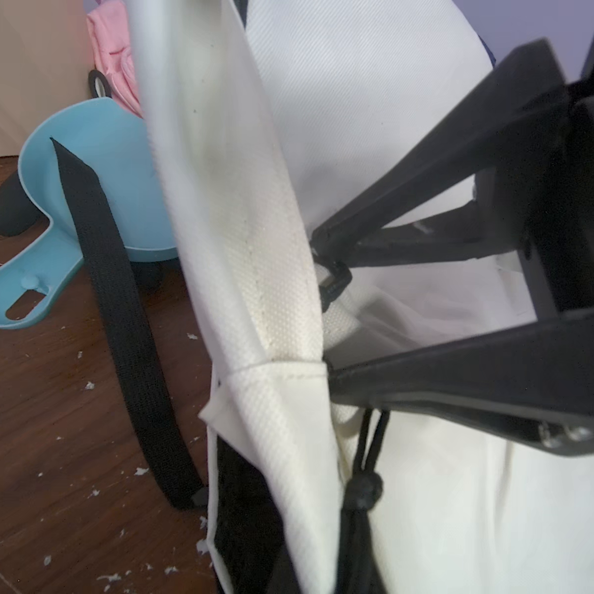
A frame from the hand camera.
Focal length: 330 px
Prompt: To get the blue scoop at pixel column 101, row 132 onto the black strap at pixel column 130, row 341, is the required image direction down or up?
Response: Down

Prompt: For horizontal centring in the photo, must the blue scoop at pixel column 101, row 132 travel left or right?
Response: Right

